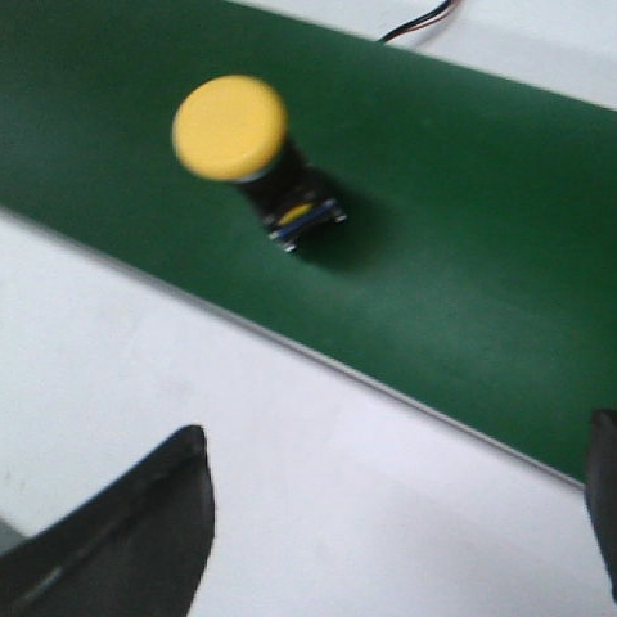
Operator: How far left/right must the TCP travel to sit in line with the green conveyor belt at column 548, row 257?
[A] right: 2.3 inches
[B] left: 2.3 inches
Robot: [A]
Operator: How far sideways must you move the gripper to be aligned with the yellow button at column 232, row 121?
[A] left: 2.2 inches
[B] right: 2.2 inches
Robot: [A]
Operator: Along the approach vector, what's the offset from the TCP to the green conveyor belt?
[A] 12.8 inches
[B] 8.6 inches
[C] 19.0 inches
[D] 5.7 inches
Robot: [D]
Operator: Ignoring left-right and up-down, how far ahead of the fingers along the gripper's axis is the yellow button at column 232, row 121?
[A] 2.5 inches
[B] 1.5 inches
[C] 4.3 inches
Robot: [C]
